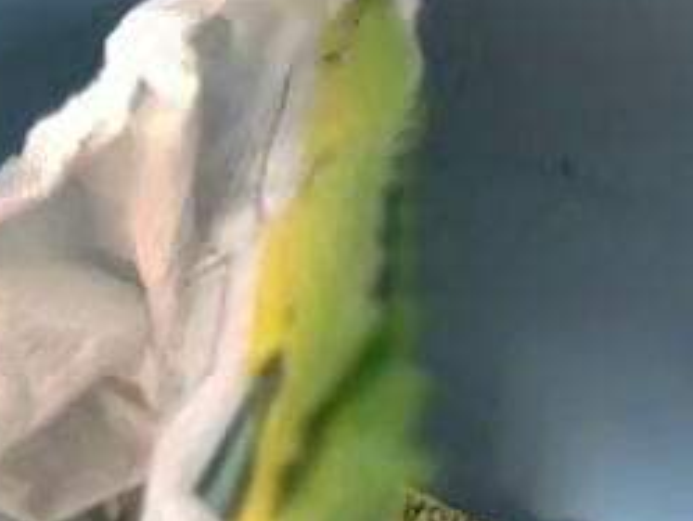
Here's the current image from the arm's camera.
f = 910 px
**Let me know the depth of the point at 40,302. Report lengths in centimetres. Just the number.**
8.8

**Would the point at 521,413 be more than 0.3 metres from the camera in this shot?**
No

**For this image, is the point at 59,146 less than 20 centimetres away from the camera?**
Yes

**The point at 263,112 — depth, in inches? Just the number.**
3.4

